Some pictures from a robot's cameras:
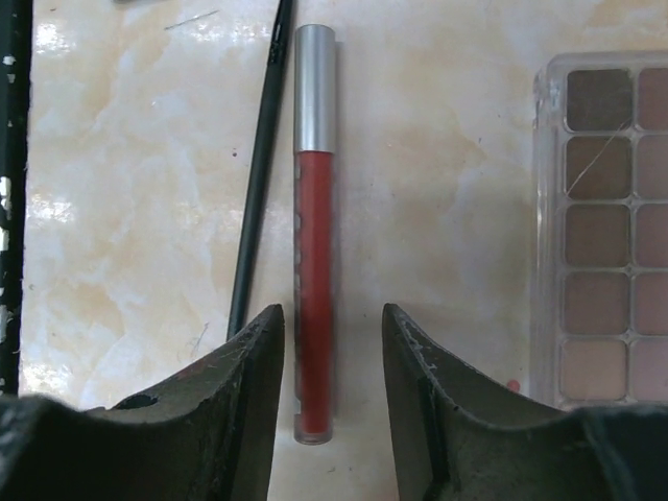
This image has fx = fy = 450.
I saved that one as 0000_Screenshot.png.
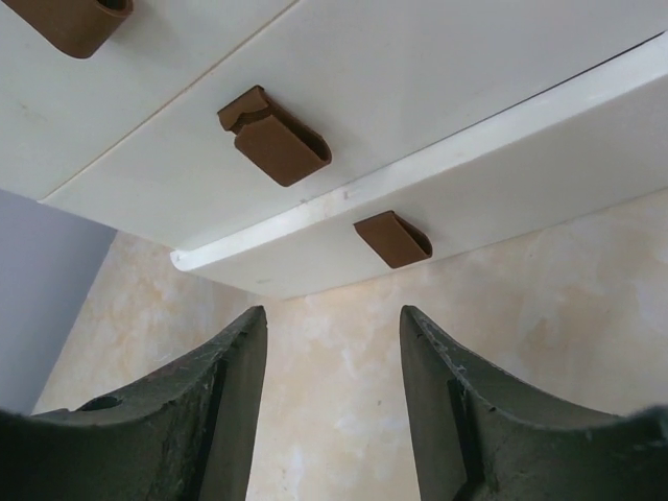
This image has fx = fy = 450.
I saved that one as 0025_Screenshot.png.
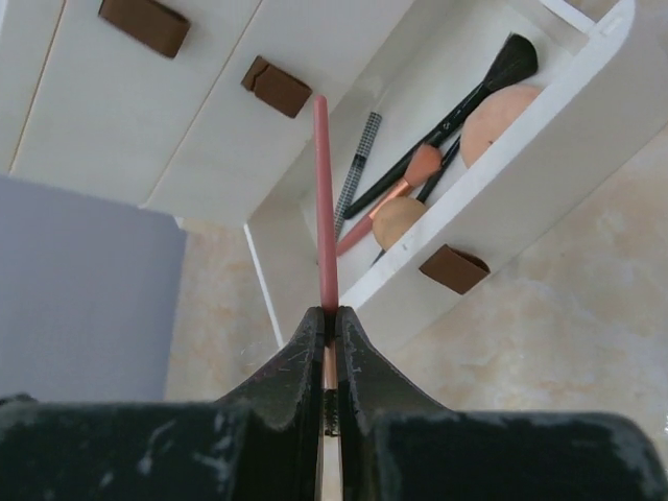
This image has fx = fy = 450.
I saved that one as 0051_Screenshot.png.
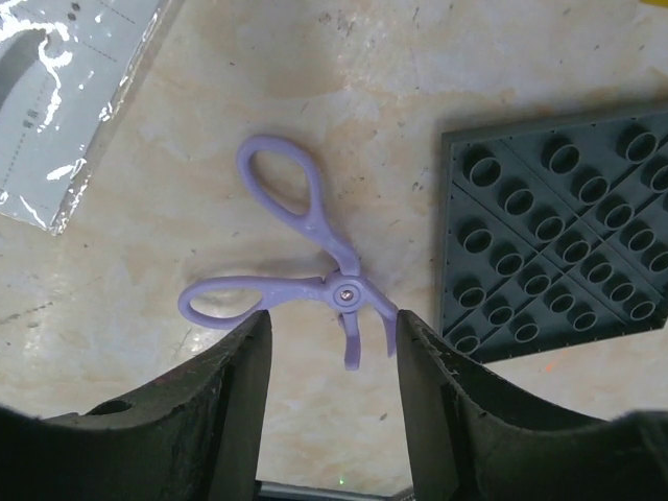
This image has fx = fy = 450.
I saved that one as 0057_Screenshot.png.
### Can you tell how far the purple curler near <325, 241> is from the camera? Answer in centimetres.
Approximately 17.8cm.

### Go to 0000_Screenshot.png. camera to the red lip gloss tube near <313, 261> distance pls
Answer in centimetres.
Approximately 14.5cm.

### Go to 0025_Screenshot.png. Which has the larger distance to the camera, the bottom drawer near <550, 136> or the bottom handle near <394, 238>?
The bottom handle.

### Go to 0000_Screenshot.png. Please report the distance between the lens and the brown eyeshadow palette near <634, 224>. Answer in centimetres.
Approximately 14.0cm.

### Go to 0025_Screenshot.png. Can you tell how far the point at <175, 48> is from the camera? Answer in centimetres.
Approximately 12.3cm.

